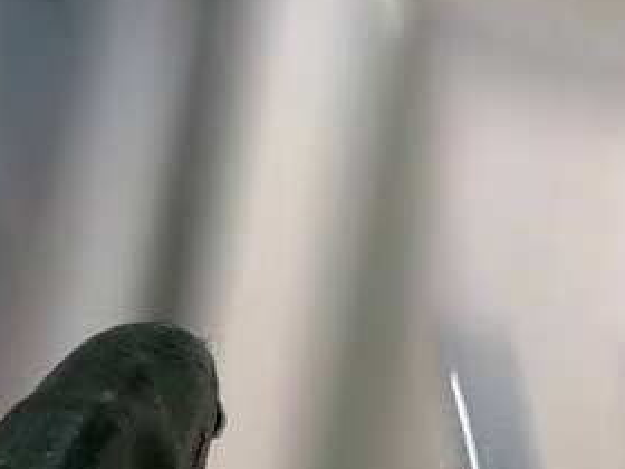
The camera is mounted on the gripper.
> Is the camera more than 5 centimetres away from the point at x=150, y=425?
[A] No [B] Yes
B
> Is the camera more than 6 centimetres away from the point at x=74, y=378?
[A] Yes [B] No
A
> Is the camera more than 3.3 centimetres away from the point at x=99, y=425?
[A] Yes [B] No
A
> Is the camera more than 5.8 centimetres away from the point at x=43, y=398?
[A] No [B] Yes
B
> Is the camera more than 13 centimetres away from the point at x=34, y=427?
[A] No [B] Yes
A
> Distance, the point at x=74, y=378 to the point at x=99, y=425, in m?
0.010 metres
